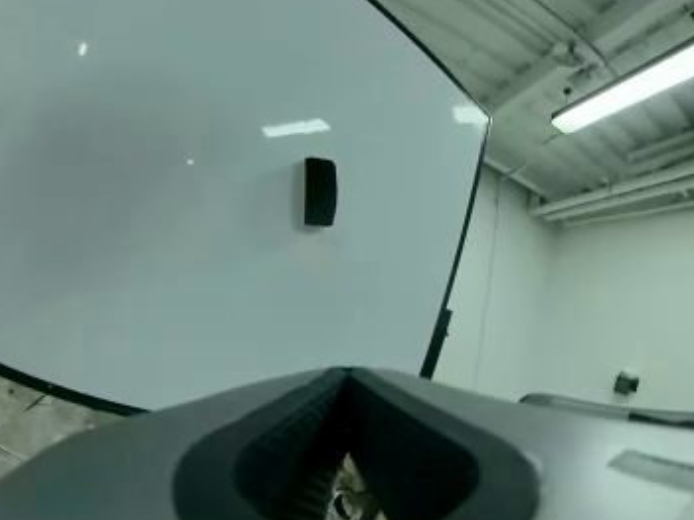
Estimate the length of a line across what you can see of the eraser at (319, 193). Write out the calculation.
True span ~ 10.7 cm
Edge pixels: (319, 159), (319, 228)
Span in the image = 228 - 159 = 69 px
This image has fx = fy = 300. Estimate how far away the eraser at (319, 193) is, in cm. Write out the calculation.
Depth = focal length * true span / span in the image = 300 * 10.7 / 69 = 46.5 cm
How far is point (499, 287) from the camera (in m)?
2.578
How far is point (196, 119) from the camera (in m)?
0.374
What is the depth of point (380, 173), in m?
0.553
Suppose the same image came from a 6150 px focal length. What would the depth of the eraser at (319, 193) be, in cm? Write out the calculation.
Depth = focal length * true span / span in the image = 6150 * 10.7 / 69 = 953.7 cm
